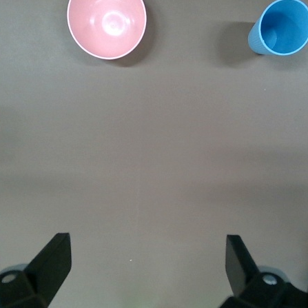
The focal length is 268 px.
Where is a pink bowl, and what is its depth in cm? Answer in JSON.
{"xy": [106, 17], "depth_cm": 49.7}
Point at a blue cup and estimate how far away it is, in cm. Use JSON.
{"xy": [282, 27], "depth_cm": 48.0}
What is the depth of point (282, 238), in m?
0.599
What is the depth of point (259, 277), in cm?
10.6
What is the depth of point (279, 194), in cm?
57.7
